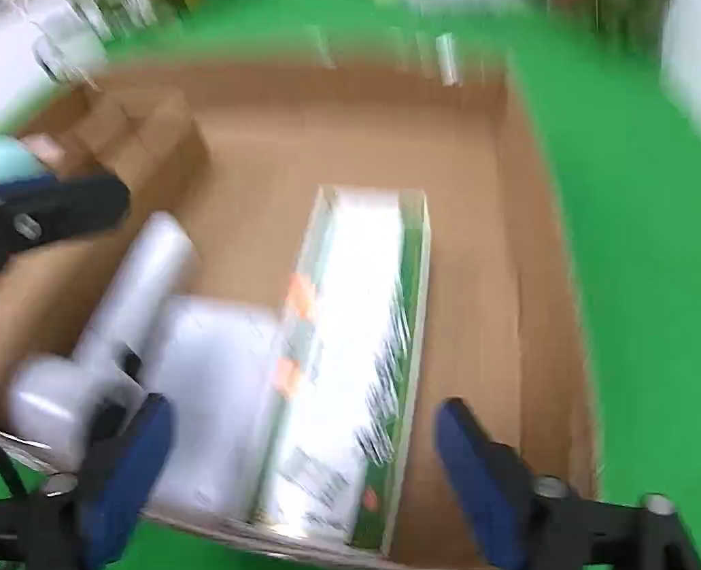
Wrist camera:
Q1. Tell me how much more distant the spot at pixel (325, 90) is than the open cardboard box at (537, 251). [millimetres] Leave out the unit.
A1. 102

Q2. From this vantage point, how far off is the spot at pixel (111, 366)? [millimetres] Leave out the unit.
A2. 144

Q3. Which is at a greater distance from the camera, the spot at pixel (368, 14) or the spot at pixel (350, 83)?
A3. spot at pixel (368, 14)

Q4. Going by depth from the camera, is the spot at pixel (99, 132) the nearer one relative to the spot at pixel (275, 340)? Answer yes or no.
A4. No.

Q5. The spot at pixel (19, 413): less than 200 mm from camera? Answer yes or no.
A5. Yes.

